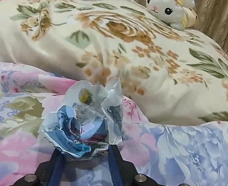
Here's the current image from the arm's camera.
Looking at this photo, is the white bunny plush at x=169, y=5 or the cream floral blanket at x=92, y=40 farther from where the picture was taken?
white bunny plush

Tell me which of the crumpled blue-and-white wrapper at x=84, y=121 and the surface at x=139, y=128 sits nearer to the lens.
crumpled blue-and-white wrapper at x=84, y=121

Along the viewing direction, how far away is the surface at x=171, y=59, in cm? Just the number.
30.5

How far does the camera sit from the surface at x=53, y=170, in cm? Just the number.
8.0

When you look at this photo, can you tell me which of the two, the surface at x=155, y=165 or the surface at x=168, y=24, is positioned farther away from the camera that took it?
surface at x=168, y=24

